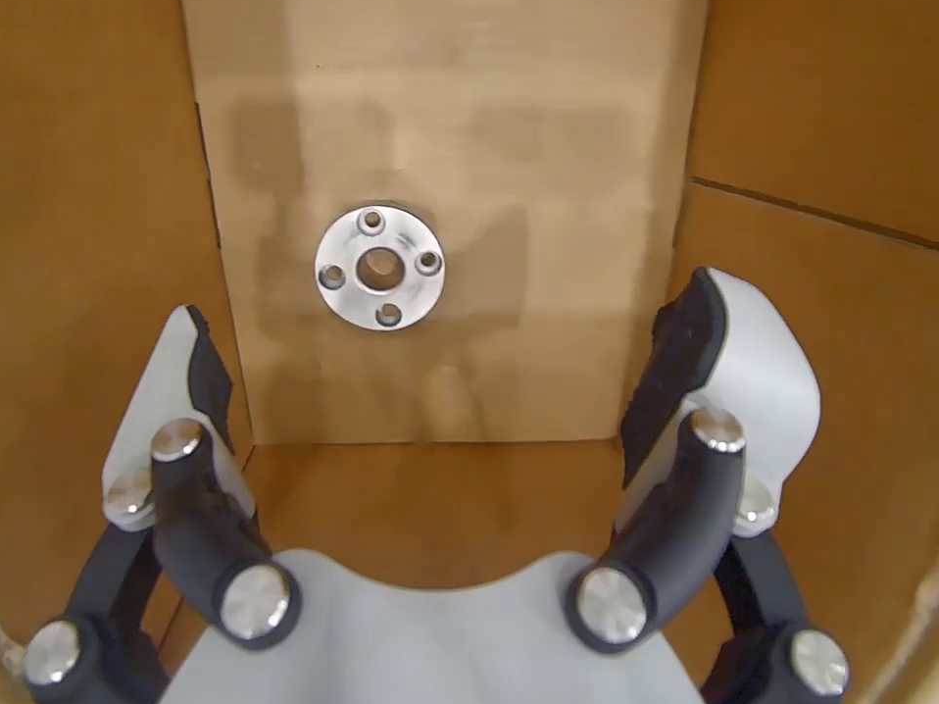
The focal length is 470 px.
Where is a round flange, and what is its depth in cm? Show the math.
Location: (380, 270)
Endpoints: (315, 268), (444, 268)
Apparent span = 444 − 315 = 129 px
True span ≈ 5.6 cm
Depth = focal length × true span / apparent span = 470 × 5.6 / 129 = 20.4 cm
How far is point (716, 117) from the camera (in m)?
0.187
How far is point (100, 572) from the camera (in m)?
0.074
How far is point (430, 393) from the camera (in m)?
0.249
